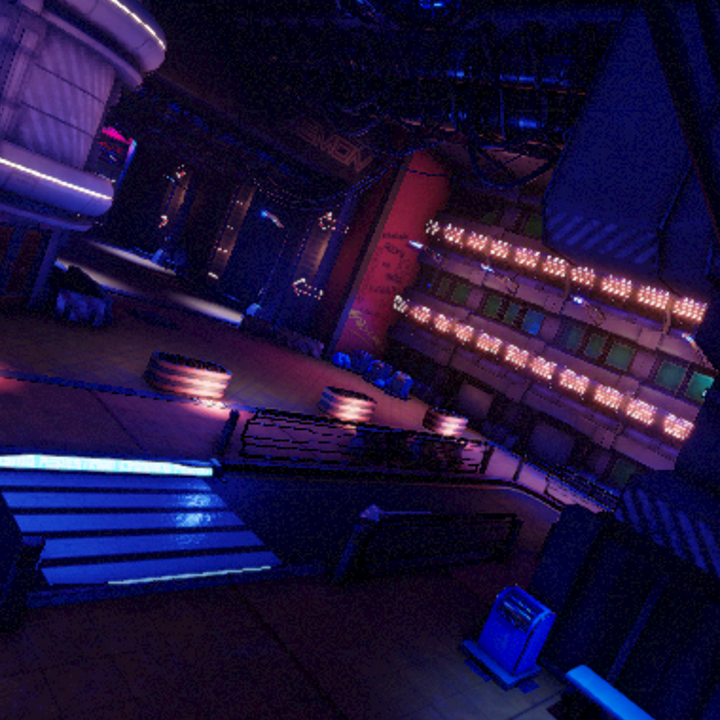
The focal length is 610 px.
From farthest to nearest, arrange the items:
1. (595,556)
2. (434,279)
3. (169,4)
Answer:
1. (434,279)
2. (169,4)
3. (595,556)

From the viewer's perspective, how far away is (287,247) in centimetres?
3750

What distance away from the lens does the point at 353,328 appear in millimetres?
33998

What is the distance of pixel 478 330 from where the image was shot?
30.6 m

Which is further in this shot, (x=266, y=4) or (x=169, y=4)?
(x=169, y=4)

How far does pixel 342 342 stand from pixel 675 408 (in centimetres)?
1753

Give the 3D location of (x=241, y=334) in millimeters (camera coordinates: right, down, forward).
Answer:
(-5649, -1231, 31165)

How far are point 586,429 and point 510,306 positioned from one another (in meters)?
8.00

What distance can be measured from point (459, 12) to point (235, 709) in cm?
1411

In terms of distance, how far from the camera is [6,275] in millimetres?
18903

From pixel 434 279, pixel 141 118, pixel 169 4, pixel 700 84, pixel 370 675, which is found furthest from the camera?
pixel 434 279

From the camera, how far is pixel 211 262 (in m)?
41.9

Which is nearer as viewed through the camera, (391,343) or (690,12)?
(690,12)

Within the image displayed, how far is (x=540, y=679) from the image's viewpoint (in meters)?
9.81

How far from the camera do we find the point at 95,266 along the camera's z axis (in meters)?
34.1

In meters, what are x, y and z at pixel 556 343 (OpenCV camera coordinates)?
(9.64, -0.76, 28.50)

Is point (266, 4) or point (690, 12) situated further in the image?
point (266, 4)

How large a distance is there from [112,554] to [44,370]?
7.66 m

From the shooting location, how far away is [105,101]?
1902 centimetres

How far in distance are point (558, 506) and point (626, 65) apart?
15.3 metres

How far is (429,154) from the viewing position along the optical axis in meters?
32.9

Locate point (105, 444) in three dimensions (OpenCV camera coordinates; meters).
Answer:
(-4.95, 1.70, 12.78)

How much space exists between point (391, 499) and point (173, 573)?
772 cm
